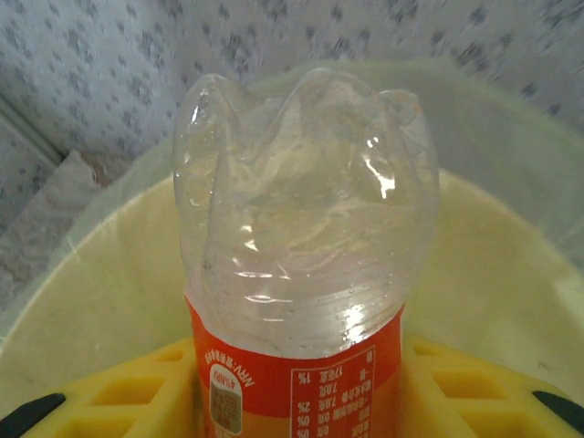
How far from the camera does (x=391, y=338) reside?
7.1 centimetres

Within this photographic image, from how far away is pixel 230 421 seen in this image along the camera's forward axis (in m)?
0.065

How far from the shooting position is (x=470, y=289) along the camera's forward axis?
205 mm

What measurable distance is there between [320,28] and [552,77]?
0.677ft

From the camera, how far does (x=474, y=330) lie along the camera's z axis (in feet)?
0.710

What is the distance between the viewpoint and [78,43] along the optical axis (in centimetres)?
45.5

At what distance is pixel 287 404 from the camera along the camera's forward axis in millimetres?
61

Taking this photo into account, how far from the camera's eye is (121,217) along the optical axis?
19.6cm

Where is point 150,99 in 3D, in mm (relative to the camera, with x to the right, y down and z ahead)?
(-203, -171, 503)

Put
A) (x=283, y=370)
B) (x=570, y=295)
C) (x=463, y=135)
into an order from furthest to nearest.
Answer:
(x=463, y=135) → (x=570, y=295) → (x=283, y=370)

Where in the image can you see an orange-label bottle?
(300,227)

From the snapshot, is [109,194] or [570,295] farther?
[109,194]

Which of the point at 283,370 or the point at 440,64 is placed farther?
the point at 440,64

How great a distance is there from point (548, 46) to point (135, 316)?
14.63 inches

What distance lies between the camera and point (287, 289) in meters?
0.072

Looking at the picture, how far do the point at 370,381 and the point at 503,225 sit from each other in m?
0.131

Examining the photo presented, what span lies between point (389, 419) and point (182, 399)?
41 millimetres

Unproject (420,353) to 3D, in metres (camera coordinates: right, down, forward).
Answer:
(0.029, 0.030, 0.080)
